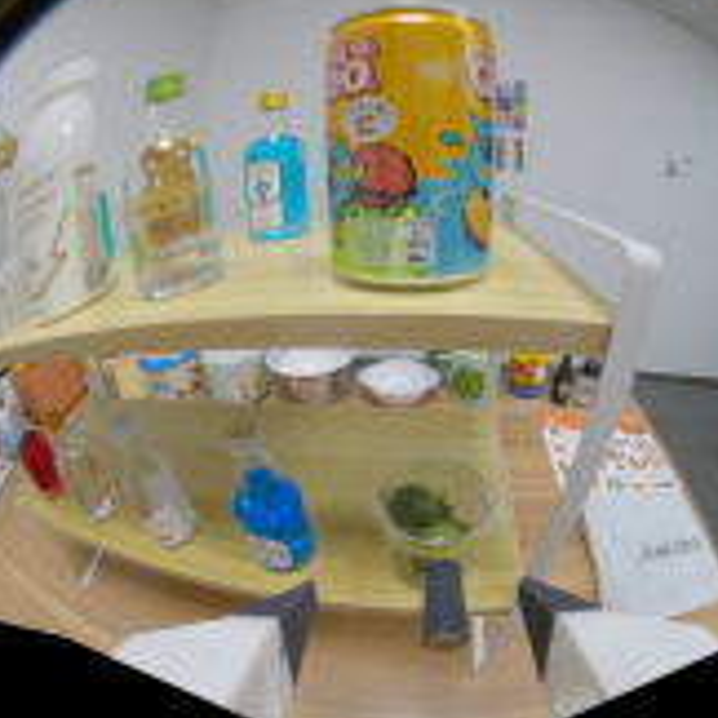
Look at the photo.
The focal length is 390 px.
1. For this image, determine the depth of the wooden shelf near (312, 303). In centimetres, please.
11.4cm
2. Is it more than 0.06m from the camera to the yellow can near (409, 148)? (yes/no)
yes
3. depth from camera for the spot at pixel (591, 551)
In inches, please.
13.0in
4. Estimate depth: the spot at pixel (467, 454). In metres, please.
0.291m
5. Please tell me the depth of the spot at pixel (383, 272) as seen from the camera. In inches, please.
4.4in
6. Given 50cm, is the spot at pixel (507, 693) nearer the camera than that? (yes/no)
yes
